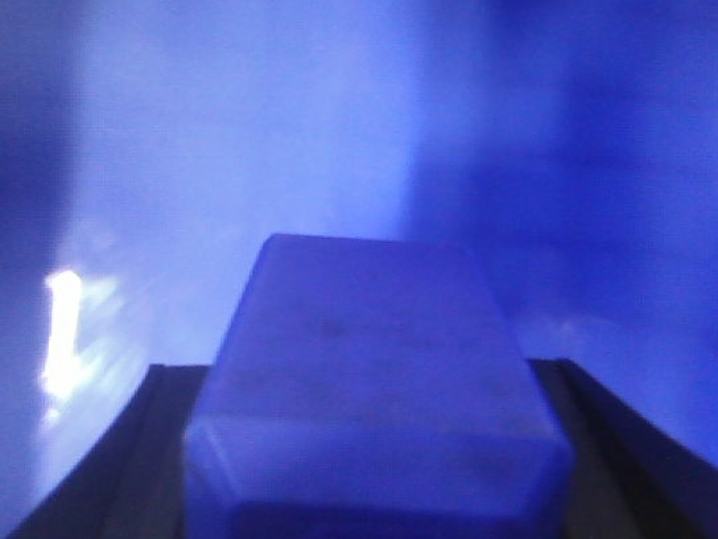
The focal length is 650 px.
<question>What depth would a depth sensor at the camera report for the pale blue rectangular plastic block at (367, 396)?</question>
<answer>The depth is 7.4 centimeters.</answer>
<question>What depth would a depth sensor at the camera report for pixel (593, 9)?</question>
<answer>The depth is 24.9 centimeters.</answer>
<question>What depth would a depth sensor at the camera report for pixel (657, 231)?</question>
<answer>The depth is 25.4 centimeters.</answer>
<question>What depth would a depth sensor at the camera report for pixel (136, 210)?</question>
<answer>The depth is 23.1 centimeters.</answer>
